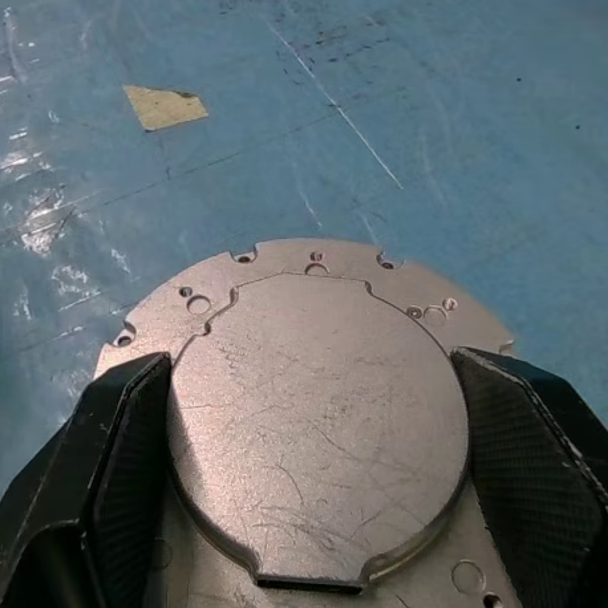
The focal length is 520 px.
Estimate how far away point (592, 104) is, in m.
0.189
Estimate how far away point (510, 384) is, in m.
0.082
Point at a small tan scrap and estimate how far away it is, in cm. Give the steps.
Position in the image: (165, 106)
Edges: (132, 107), (207, 116)
Apparent size = sqrt((207 - 132)**2 + (116 - 107)**2) = 76 px
True size ~ 2.9 cm
Depth = focal length * true size / apparent size = 520 * 2.9 / 76 = 19.8 cm
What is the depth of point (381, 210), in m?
0.170
